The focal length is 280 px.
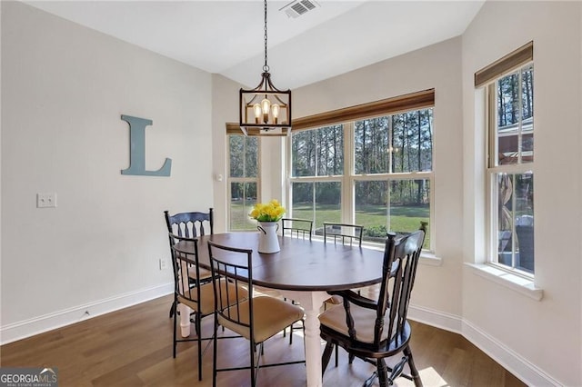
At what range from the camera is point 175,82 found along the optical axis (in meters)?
3.35

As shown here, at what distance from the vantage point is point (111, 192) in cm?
285

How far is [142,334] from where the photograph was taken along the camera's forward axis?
7.86 ft

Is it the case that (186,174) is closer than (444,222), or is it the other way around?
(444,222)

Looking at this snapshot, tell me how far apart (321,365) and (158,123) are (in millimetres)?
2915

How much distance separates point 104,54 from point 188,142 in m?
1.17

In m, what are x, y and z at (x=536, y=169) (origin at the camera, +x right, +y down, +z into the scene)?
(1.54, -0.15, 1.78)

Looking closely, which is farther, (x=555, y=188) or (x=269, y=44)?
(x=269, y=44)

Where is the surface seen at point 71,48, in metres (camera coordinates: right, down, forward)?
(-2.00, -1.32, 2.59)

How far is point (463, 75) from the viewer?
241cm

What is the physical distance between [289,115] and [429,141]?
4.92 ft

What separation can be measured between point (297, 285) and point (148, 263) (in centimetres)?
239

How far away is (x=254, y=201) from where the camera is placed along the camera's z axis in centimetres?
395

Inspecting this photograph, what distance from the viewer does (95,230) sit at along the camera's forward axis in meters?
2.74

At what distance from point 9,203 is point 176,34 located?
206cm

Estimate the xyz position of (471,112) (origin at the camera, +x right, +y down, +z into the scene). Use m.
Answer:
(1.48, -0.67, 2.32)

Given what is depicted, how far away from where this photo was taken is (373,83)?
299 centimetres

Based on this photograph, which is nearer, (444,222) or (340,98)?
(444,222)

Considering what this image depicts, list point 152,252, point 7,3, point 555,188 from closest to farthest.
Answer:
point 555,188 < point 7,3 < point 152,252

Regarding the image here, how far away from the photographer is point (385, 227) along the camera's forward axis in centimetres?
303

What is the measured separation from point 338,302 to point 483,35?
2.32 meters

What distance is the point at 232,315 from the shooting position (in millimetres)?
1753

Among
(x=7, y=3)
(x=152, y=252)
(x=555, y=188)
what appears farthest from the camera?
(x=152, y=252)
